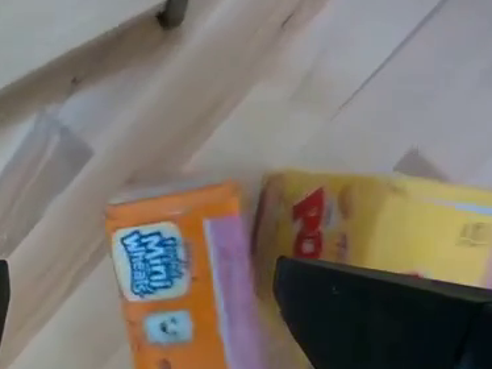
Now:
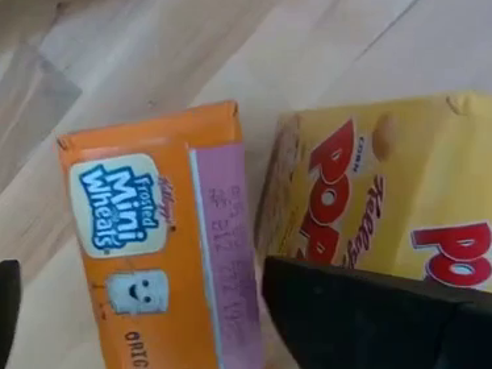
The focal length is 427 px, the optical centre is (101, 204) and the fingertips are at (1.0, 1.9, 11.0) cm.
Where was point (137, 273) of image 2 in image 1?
[166, 313]
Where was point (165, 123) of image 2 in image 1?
[184, 199]
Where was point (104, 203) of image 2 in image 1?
[140, 259]
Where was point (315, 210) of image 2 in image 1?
[298, 255]
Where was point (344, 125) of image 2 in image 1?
[317, 190]
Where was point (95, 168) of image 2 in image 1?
[133, 232]
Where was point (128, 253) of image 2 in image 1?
[159, 297]
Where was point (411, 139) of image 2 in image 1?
[365, 207]
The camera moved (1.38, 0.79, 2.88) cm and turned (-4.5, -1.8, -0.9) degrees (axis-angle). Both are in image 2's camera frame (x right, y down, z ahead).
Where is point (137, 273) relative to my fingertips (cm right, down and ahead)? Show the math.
Match in image 1: (166, 313)
Lens distortion: small
Without the rotation = (166, 313) rotated by (4.5, 1.8, 0.9) degrees = (177, 279)
Disparity in x = 177 - 137 = 40 px
Pixels from centre = 177 - 101 = 76 px
Depth = (focal length * move right - pixels from centre * move ahead) / disparity = (427 * 1.38 - 76 * 2.88) / 40 = (589.26 - 218.88) / 40 = 370.38 / 40 = 9.3 cm
Right of the camera = (x - centre x) * depth / focal length = (137 - 101) * 9.3 / 427 = 0.8 cm
Down from the camera = (y - centre y) * depth / focal length = (273 - 204) * 9.3 / 427 = 1.5 cm
Offset = (right, down, depth) - fingertips = (0.8, 1.5, 9.3) - (1.0, 1.9, 11.0) = (-0.2, -0.4, -1.7) cm
Between the fingers? yes
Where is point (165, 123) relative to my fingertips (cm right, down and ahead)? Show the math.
Match in image 1: (184, 199)
Lens distortion: small
Without the rotation = (184, 199) rotated by (4.5, 1.8, 0.9) degrees = (199, 167)
Disparity in y = 167 - 123 = 44 px
Pixels from centre = 167 - 204 = -37 px
Depth = (focal length * move down - pixels from centre * move ahead) / disparity = (427 * 0.79 - (-37) * 2.88) / 44 = (337.33 - (-106.56)) / 44 = 443.89 / 44 = 10.1 cm
Right of the camera = (x - centre x) * depth / focal length = (165 - 101) * 10.1 / 427 = 1.5 cm
Down from the camera = (y - centre y) * depth / focal length = (123 - 204) * 10.1 / 427 = -1.9 cm
Offset = (right, down, depth) - fingertips = (1.5, -1.9, 10.1) - (1.0, 1.9, 11.0) = (0.5, -3.8, -0.9) cm
Between the fingers? no
